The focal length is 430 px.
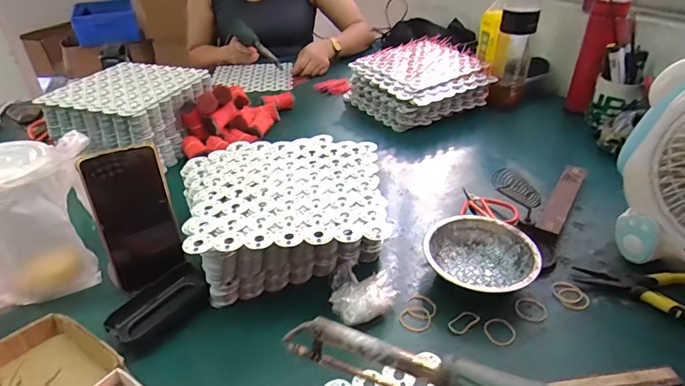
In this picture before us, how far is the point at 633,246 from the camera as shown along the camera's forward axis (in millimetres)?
515

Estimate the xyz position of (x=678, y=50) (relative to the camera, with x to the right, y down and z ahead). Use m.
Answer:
(0.497, -0.210, 0.637)

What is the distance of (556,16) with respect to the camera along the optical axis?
879 millimetres

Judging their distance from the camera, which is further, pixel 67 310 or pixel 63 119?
pixel 63 119

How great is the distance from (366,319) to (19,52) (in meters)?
1.955

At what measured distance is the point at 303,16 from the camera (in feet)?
4.057

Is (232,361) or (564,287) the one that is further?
(564,287)

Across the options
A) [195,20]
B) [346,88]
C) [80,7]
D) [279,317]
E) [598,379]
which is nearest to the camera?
[598,379]

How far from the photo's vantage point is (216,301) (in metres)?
0.490

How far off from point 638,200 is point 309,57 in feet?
2.558

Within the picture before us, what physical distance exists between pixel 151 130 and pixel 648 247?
0.718 m

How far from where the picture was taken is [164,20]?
7.524 ft

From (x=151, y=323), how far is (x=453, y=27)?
92.9 cm

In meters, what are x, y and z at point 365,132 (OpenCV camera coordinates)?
(0.044, -0.117, 0.836)

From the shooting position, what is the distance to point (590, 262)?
1.739ft

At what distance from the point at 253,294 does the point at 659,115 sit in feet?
1.615

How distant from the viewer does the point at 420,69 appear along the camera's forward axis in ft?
2.886

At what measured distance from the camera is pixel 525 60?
0.845 meters

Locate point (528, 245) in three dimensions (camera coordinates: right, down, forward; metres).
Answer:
(0.219, 0.062, 0.506)

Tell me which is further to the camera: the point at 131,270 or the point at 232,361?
the point at 131,270

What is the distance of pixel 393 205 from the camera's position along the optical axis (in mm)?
654

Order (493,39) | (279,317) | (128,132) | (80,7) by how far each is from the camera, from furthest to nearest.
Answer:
(80,7) → (493,39) → (128,132) → (279,317)

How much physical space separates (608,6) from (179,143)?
754mm
